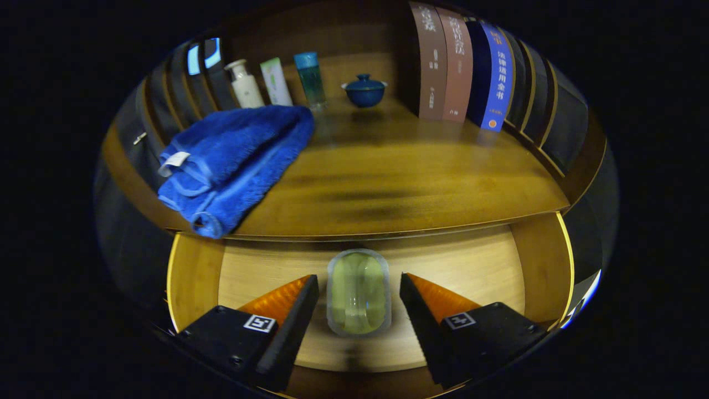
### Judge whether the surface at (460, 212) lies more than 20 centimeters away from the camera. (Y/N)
N

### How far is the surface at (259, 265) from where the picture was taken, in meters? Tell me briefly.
From the viewpoint of this photo, the surface at (259, 265) is 0.212 meters away.

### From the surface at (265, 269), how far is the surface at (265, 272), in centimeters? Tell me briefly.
The Euclidean distance from the surface at (265, 269) to the surface at (265, 272) measures 0.5 centimeters.

